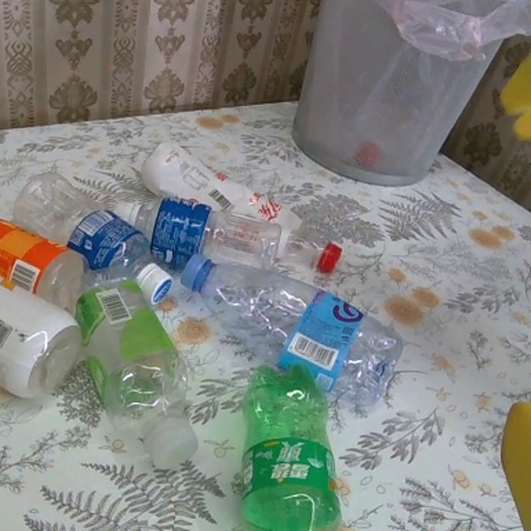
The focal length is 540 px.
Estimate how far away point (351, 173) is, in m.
0.742
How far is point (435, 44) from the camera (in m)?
0.603
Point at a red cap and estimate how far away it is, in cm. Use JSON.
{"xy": [331, 251], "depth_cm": 55.7}
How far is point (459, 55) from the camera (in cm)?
60.4
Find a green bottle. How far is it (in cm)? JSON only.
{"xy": [288, 505], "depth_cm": 31.2}
